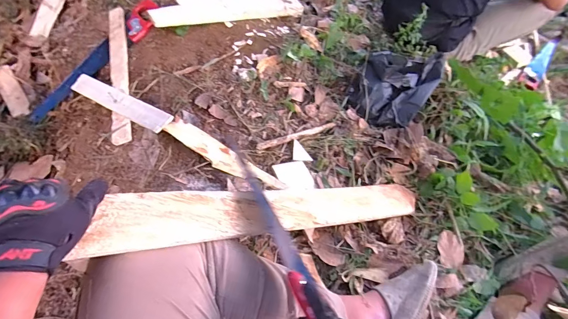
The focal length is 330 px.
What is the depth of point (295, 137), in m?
0.877
